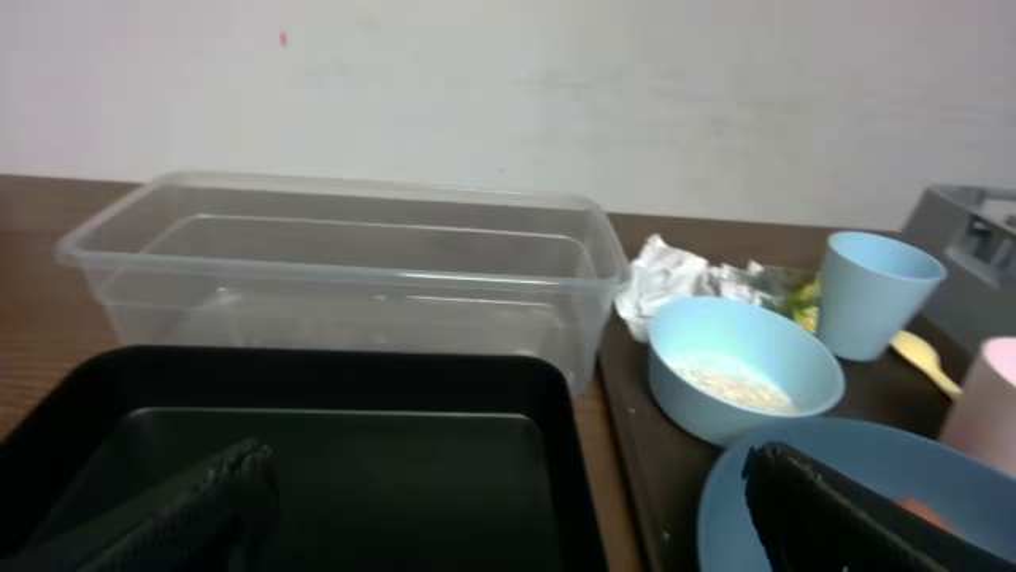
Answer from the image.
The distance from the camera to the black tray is 11.9 inches.
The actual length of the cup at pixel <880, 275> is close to 4.0 inches.
